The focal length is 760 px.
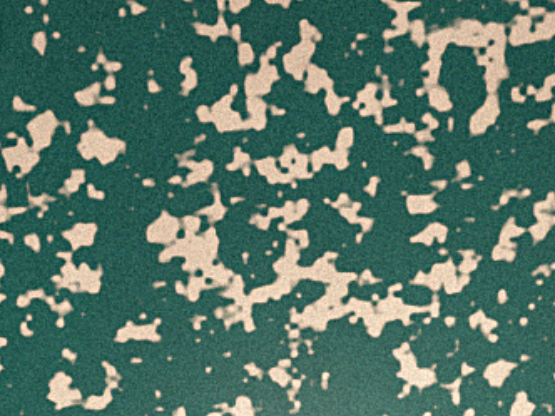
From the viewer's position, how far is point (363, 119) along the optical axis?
23.0cm

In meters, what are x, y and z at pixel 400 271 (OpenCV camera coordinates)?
(0.037, 0.020, 0.239)

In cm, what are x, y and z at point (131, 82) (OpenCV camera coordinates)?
(-4.2, -3.6, 22.0)

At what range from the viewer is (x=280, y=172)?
0.230m

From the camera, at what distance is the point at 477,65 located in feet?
0.762

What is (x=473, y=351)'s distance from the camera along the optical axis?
0.246 meters

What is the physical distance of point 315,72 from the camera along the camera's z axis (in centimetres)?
22.6

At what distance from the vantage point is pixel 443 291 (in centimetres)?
24.2

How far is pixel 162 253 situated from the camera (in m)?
0.229

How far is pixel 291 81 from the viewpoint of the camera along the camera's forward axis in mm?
226

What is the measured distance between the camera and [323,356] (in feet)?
0.789
